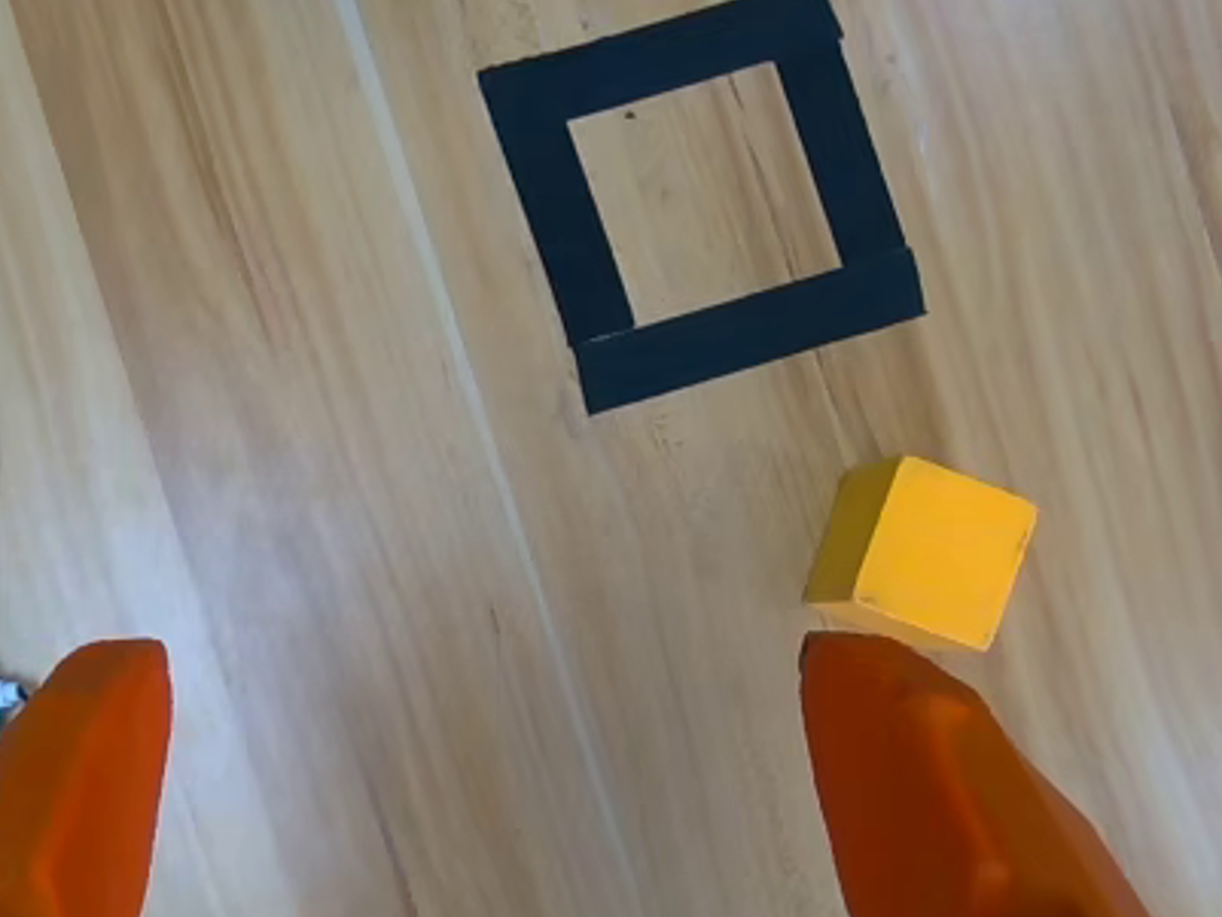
Prompt: From the black tape square, which vertical direction in the image leads to the yellow cube located at (x=927, y=549)? Say up or down.
Response: down

Prompt: Which side of the image should the yellow cube located at (x=927, y=549) move toward to become horizontally centred?
Response: left

Prompt: With the black tape square as reference, answer right or left: where is the yellow cube located at (x=927, y=549) in the image?
Response: right

Prompt: Given a 220 mm finger opening, is the black tape square too wide?
Response: No

